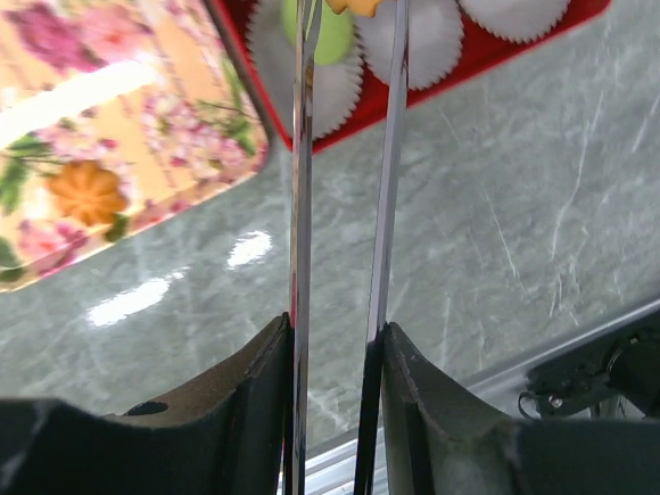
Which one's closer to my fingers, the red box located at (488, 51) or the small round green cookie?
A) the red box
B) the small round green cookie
B)
